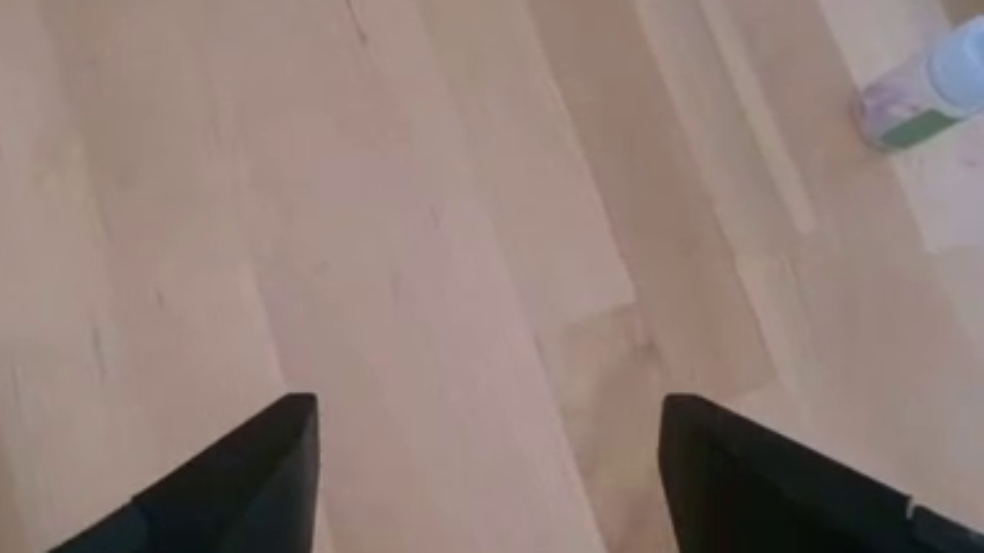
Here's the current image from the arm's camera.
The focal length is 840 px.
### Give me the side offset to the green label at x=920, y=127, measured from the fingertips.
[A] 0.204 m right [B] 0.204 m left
[A] 0.204 m right

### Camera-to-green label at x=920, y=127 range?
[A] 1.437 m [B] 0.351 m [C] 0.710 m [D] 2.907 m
[B] 0.351 m

